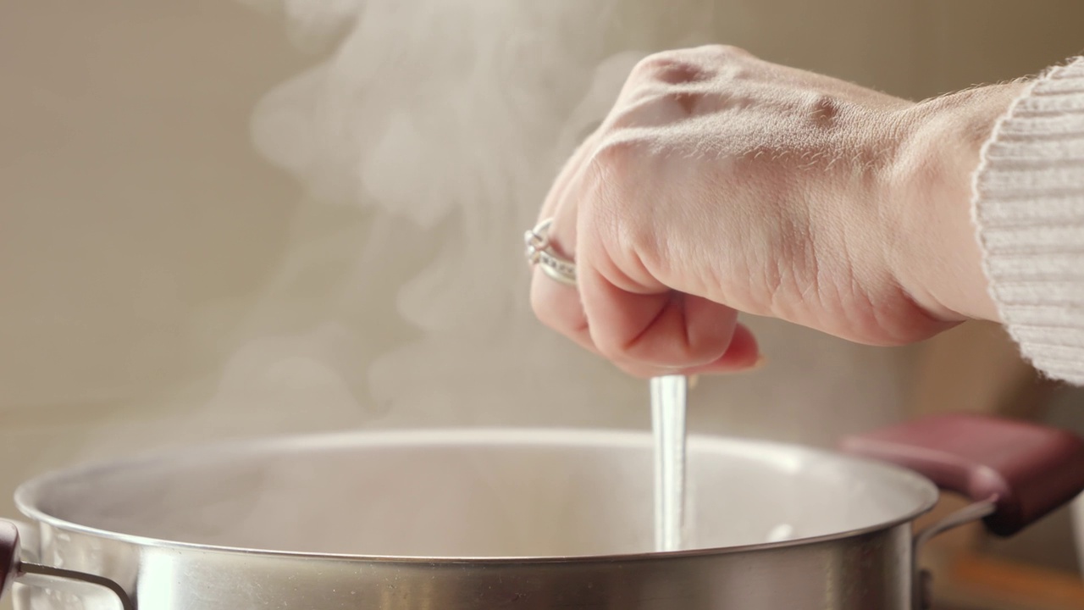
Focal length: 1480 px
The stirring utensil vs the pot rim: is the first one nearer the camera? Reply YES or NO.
YES
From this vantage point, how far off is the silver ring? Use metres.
0.374 m
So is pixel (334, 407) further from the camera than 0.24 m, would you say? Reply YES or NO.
YES
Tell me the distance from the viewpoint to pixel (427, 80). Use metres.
0.523 m
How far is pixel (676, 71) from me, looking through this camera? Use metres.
0.355 m
